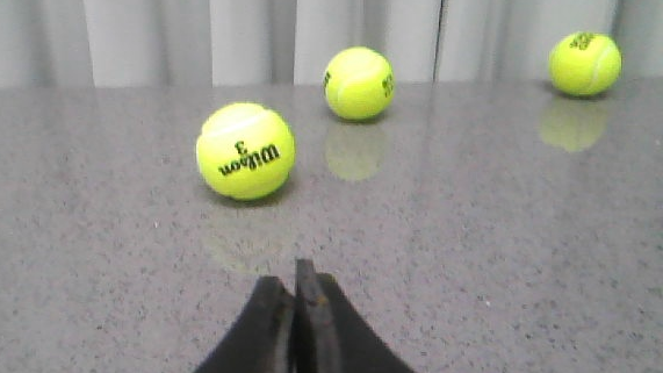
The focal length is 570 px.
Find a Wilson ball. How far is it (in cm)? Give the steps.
Position in the image: (246, 152)
Edge pixels: (195, 151), (295, 151)
Span in the image = 295 − 195 = 100 px
Real span ≈ 6.9 cm
Depth = focal length × real span / span in the image = 570 × 6.9 / 100 = 39.3 cm
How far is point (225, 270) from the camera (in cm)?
33.5
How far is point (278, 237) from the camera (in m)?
0.364
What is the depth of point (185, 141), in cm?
51.6
